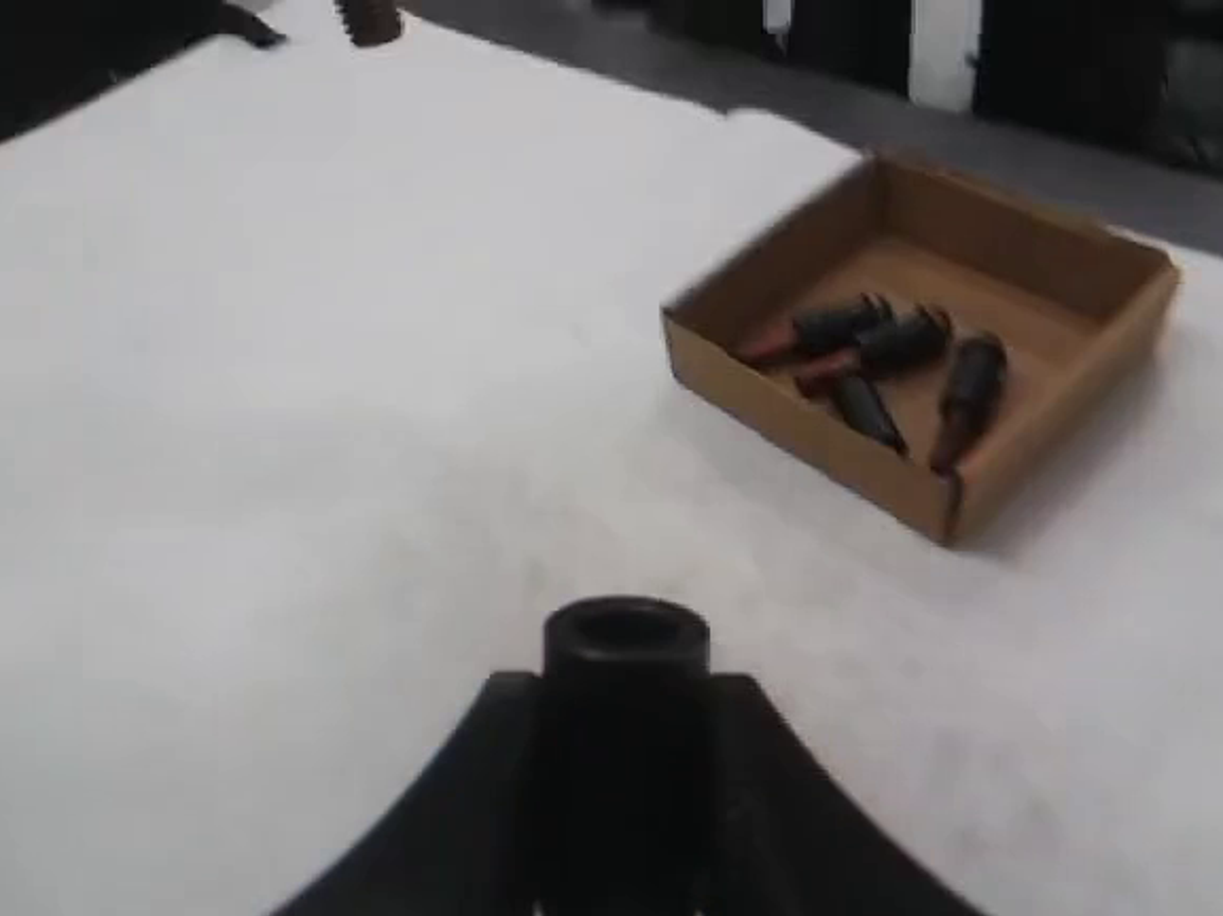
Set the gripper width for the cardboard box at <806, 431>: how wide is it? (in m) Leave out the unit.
0.159
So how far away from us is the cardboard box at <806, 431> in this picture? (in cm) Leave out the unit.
41.6
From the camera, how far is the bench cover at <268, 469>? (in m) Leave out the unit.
0.464
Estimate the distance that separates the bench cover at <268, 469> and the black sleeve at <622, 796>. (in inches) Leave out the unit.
15.5
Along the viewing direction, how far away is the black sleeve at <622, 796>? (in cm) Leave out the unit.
10.5
